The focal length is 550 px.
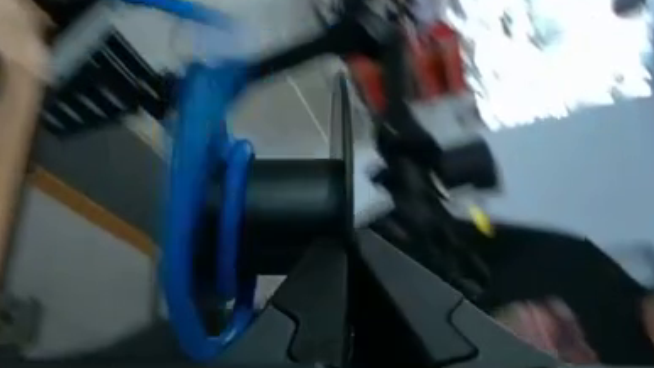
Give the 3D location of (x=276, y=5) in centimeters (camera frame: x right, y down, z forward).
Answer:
(-45.0, -156.6, 471.6)

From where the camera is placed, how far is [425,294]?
0.251ft

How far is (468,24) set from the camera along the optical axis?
4526mm

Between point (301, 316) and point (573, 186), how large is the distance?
13.749 ft

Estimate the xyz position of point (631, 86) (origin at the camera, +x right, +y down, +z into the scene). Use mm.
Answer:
(2198, -710, 4068)

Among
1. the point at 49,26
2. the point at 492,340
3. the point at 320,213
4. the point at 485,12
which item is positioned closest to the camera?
the point at 492,340

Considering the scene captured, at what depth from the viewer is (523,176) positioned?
4018mm

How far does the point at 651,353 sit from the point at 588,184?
341.3cm

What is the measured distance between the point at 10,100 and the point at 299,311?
0.690m

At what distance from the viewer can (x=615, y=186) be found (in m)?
3.824

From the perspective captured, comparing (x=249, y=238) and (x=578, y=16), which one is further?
(x=578, y=16)

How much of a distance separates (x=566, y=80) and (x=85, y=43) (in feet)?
13.957

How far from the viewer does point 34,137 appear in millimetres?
664

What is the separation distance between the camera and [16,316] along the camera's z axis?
53.6 centimetres

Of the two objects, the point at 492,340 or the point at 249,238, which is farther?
the point at 249,238

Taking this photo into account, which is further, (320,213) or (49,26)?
(49,26)

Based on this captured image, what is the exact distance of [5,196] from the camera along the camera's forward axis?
1.975ft

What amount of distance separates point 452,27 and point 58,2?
4.258 metres

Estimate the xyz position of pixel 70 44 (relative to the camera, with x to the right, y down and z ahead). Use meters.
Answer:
(-0.349, -0.189, 0.712)

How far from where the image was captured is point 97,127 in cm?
93.7

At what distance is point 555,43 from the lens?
13.892ft

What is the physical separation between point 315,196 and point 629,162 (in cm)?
426.5

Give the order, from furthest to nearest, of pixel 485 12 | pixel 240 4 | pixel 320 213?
1. pixel 485 12
2. pixel 240 4
3. pixel 320 213
